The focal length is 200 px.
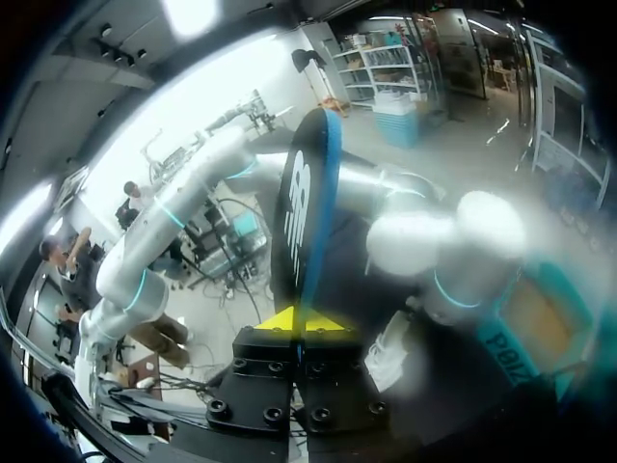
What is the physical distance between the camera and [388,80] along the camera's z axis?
8.708 ft

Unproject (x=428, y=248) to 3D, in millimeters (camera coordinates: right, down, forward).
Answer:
(148, 17, 206)

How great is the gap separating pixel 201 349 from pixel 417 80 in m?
4.582

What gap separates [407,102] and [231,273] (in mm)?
2909

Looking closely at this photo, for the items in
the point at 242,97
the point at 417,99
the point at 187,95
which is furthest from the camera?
the point at 187,95

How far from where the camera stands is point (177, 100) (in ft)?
9.191

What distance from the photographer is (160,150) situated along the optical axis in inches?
125.89

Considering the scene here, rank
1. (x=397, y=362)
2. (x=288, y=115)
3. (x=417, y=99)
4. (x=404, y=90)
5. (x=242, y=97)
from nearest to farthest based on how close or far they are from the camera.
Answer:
(x=397, y=362) → (x=242, y=97) → (x=417, y=99) → (x=404, y=90) → (x=288, y=115)

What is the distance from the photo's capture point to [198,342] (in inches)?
65.16

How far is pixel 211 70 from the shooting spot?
108.46 inches

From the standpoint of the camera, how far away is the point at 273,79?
11.251 feet

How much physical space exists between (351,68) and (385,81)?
96.2 cm

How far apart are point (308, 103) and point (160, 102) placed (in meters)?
3.326

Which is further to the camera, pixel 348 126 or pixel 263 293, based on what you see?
pixel 348 126

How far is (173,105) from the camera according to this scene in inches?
110.53

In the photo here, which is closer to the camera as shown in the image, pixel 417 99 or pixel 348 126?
pixel 417 99

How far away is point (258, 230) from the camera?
7.413 feet

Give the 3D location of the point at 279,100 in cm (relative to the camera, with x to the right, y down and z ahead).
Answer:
(-51.4, -294.3, 380.1)

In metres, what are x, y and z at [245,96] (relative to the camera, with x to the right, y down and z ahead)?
(-0.442, -1.063, 1.279)

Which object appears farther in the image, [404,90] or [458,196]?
[404,90]

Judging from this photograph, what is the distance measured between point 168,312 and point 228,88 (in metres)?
4.123

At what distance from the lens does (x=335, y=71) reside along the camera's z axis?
145.50 inches

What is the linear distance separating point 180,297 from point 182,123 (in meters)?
3.275
